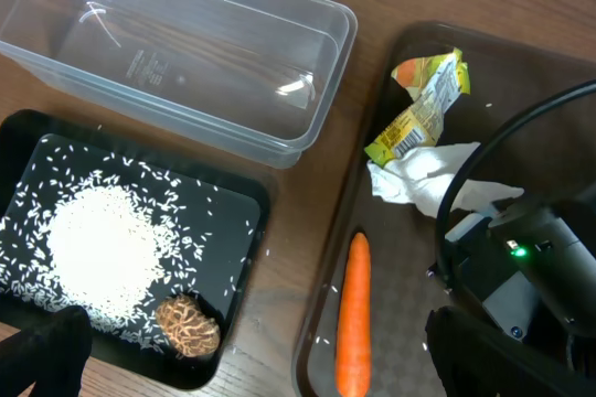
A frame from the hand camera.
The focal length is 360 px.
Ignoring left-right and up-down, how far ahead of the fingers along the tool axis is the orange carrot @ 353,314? 7 in
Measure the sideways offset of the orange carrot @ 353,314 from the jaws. right by 3 in
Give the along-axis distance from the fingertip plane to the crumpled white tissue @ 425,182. 9 in
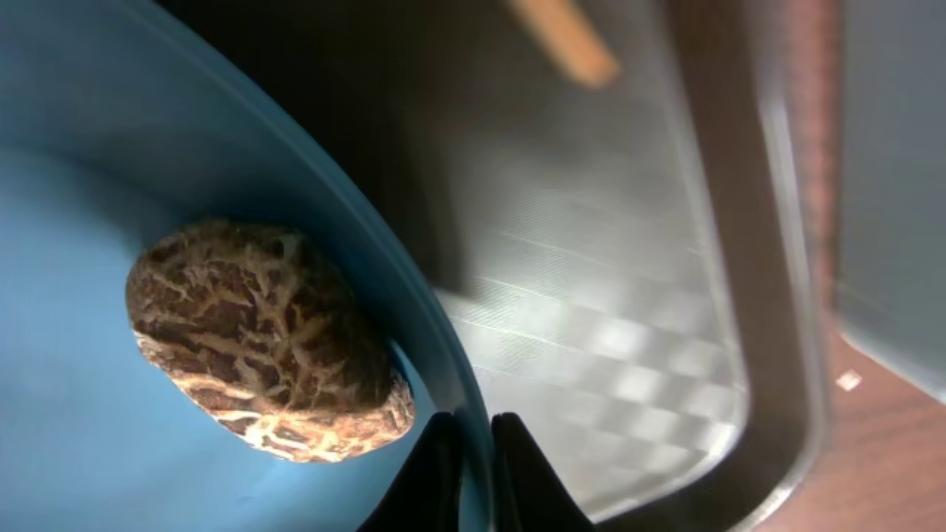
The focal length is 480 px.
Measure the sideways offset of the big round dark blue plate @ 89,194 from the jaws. left by 3 in
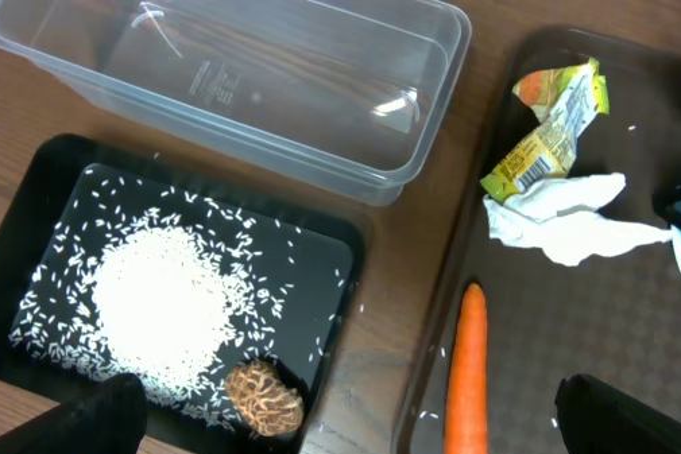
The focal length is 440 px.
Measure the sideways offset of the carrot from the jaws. right by 3 in
